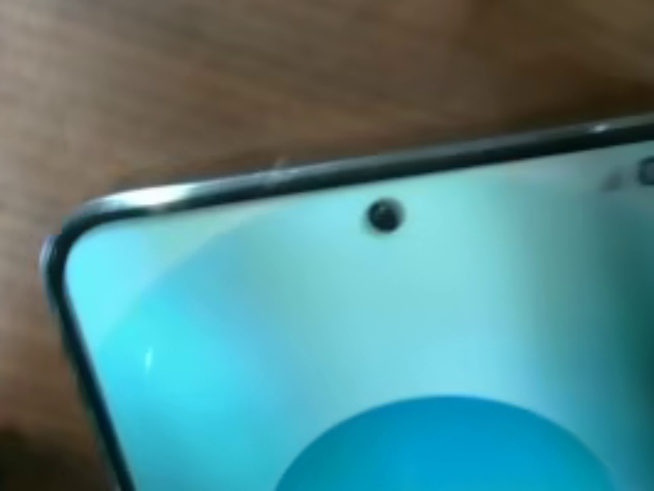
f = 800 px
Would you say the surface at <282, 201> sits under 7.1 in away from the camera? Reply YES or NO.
YES
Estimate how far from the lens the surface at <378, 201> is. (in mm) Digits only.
82
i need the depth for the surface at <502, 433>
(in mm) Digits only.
89
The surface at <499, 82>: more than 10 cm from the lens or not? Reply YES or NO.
NO
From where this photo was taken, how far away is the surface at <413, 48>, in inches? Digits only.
3.1
